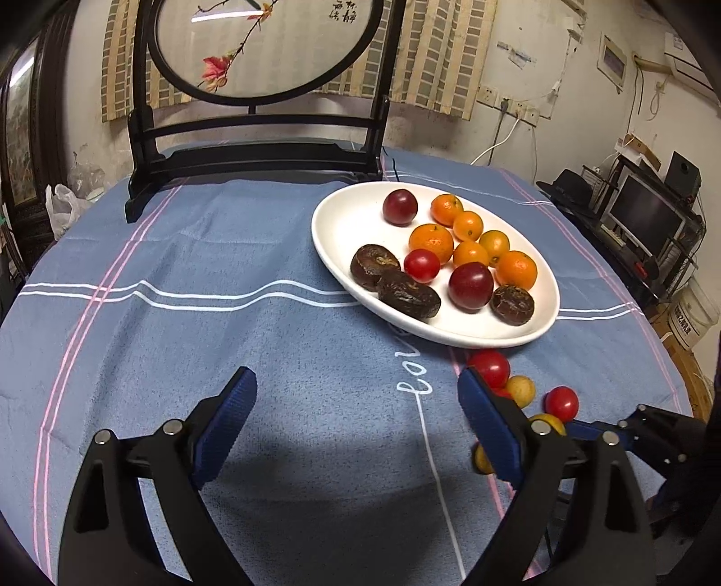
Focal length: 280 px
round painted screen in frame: YES
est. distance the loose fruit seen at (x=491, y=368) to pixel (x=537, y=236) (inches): 13
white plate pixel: (x=343, y=226)
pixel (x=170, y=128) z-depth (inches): 10
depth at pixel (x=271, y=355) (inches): 7
